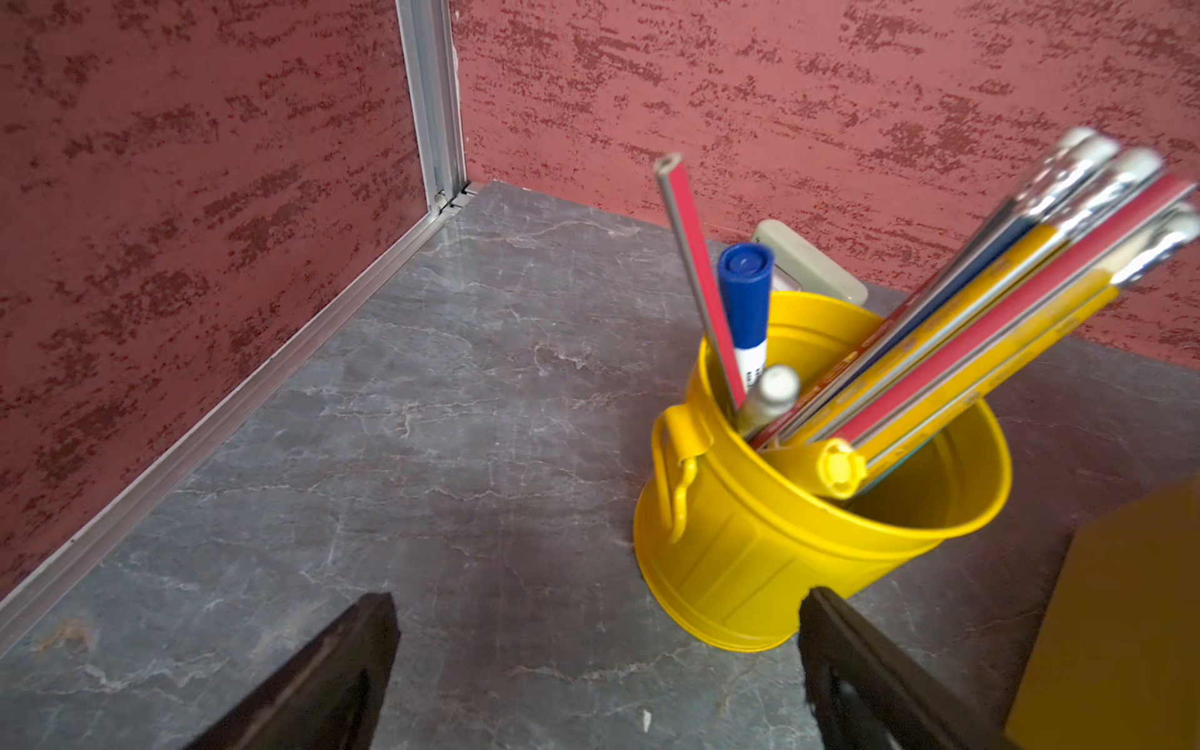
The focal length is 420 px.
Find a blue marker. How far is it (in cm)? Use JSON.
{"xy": [747, 306], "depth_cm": 12.9}
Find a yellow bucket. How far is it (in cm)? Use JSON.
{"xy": [779, 552], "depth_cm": 12.5}
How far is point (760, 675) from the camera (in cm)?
17.9
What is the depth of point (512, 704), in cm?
16.3
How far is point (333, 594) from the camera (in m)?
0.179
